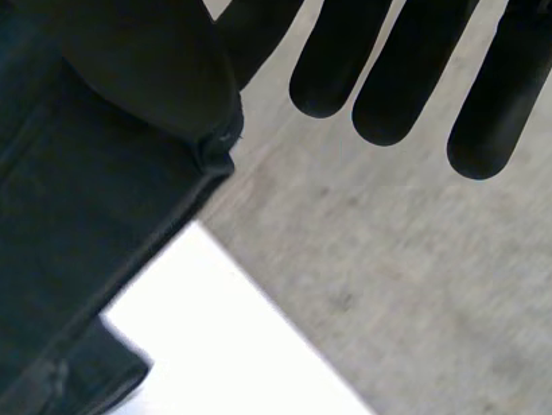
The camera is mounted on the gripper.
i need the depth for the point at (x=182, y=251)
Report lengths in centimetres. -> The camera is 66.4 centimetres from the point at (x=182, y=251).
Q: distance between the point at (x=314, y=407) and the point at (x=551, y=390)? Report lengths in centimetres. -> Around 26.6 centimetres, point to point.
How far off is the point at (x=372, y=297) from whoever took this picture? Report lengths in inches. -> It's roughly 25.8 inches from the lens.
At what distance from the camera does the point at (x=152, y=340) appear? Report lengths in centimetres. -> Its depth is about 54.3 centimetres.
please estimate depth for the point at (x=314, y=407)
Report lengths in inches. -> Maybe 24.0 inches.
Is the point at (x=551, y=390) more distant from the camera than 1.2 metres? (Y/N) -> N
